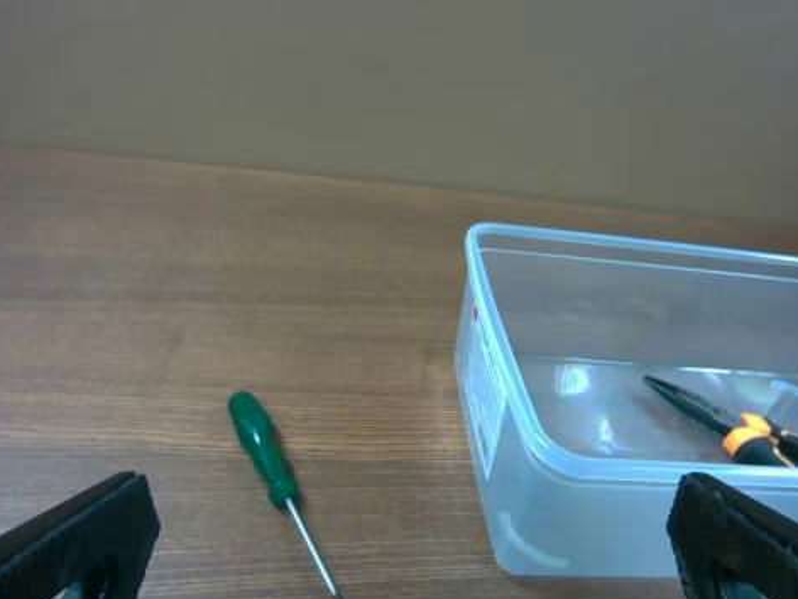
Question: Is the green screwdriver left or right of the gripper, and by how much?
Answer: 0.085 meters left

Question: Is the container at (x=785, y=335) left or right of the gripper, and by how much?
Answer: 0.271 meters right

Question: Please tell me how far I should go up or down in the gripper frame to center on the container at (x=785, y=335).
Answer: 0.125 meters down

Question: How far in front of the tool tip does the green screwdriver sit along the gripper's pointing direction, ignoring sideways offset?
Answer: 0.158 meters

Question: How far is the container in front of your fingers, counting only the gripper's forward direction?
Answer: 0.282 meters

